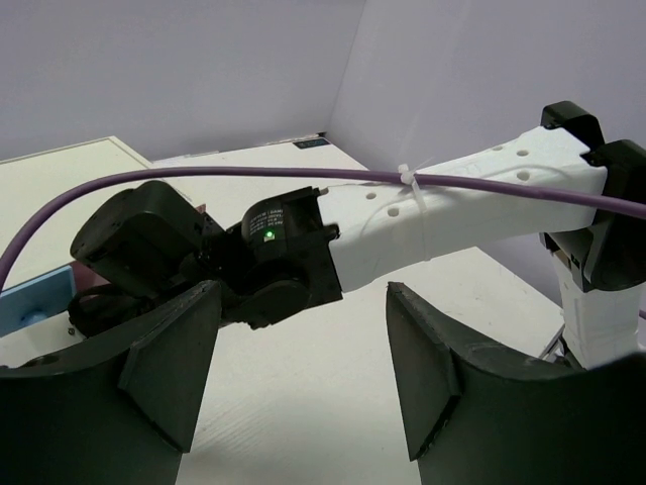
i need the depth for the point at (363, 91)
984 mm

I'd like the distance from the camera to the point at (257, 462).
402 mm

What's the distance from my viewpoint to the point at (510, 147)?
266 mm

Less than 200 mm from the camera: is that where the point at (561, 104) is? Return a boolean.
false

So which is further, the point at (157, 80) or the point at (22, 216)?
the point at (157, 80)

What distance is the point at (68, 384) from the camera at?
60 mm

Find the distance between the point at (561, 104) and the point at (157, 80).
653 mm

